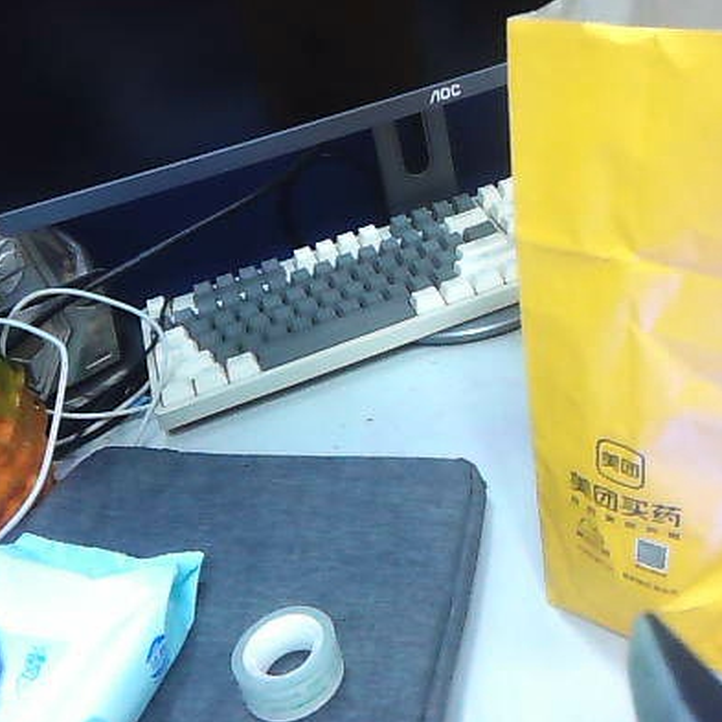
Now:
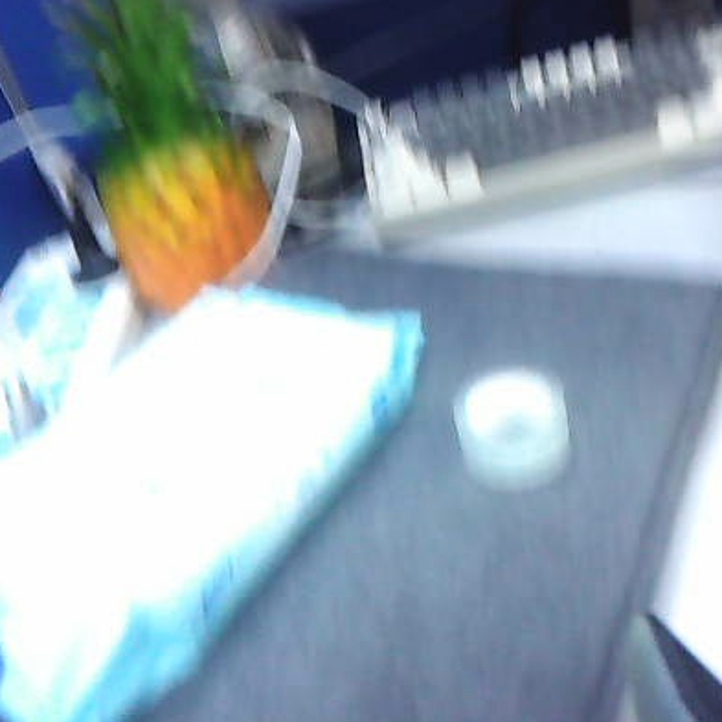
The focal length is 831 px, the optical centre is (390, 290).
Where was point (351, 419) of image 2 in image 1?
[131, 681]
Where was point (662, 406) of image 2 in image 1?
[423, 616]
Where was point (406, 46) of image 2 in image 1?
[182, 238]
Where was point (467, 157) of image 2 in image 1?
[246, 347]
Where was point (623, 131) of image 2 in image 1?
[386, 314]
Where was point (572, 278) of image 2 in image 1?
[344, 478]
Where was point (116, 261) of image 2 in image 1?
out of view
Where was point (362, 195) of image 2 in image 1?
[144, 382]
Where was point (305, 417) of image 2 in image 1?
[82, 692]
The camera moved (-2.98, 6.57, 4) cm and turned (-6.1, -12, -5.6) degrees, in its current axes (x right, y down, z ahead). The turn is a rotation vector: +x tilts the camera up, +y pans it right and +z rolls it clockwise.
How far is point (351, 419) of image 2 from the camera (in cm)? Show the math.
Same point in image 1: (131, 681)
Lens distortion: small
With the camera's turn undone = (131, 681) rotated by (6.1, 12, 5.6) degrees = (290, 547)
Parallax in y = 547 - 419 = 128 px
Pixels from centre = 547 - 290 = 257 px
Depth = (focal length * move down - pixels from centre * move ahead) / parallax = (831 * 6.57 - 257 * 4) / 128 = (5459.67 - 1028) / 128 = 4431.67 / 128 = 34.6 cm
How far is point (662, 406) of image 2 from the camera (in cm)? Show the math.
Same point in image 1: (423, 616)
Lens distortion: small
With the camera's turn undone = (423, 616) rotated by (6.1, 12, 5.6) degrees = (569, 535)
Parallax in y = 535 - 406 = 129 px
Pixels from centre = 535 - 290 = 245 px
Depth = (focal length * move down - pixels from centre * move ahead) / parallax = (831 * 6.57 - 245 * 4) / 129 = (5459.67 - 980) / 129 = 4479.67 / 129 = 34.7 cm
